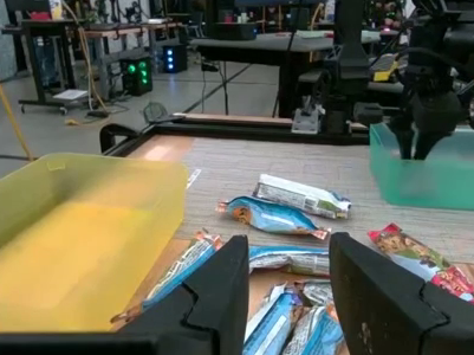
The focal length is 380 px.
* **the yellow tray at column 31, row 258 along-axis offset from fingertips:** 243 mm.
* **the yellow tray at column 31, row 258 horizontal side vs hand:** Left.
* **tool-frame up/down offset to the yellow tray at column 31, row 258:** Down by 156 mm.
